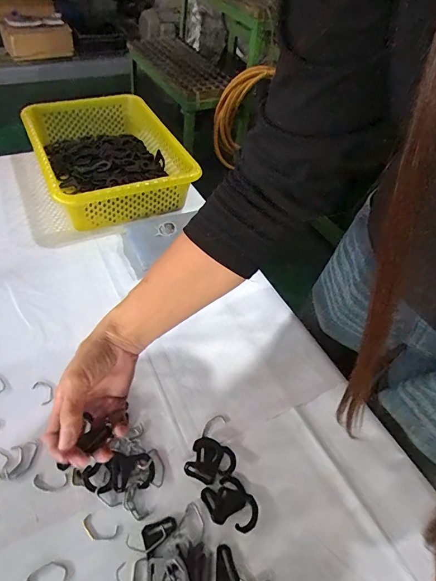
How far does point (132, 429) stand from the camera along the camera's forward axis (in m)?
0.430

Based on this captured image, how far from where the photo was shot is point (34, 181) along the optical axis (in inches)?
27.74

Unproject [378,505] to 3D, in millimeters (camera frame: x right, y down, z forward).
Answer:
(171, 229, 421)

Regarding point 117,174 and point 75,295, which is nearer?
point 75,295

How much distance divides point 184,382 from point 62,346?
0.545 feet

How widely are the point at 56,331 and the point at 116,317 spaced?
179 mm

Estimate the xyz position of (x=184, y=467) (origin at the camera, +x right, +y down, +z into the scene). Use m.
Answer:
(-0.037, 0.191, 0.411)

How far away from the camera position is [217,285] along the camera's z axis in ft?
1.187

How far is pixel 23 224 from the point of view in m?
0.631

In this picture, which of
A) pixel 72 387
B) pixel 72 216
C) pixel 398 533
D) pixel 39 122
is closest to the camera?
pixel 72 387

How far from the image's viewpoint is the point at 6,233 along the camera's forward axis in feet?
2.005

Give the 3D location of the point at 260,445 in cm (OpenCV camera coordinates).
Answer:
(4.8, 17.7, 44.0)

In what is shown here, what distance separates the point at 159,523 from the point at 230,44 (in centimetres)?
235.5

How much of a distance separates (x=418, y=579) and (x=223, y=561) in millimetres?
187

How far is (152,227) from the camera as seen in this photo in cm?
61.1

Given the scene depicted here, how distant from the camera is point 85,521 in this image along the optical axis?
37.0 centimetres

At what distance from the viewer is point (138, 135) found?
34.32 inches

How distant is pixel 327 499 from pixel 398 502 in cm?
7.7

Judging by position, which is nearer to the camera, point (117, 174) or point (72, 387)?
point (72, 387)

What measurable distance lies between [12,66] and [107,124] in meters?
1.919

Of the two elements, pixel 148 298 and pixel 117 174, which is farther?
pixel 117 174

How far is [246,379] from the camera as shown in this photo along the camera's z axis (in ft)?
1.612

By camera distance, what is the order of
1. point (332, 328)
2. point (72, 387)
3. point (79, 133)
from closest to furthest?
point (72, 387) → point (332, 328) → point (79, 133)
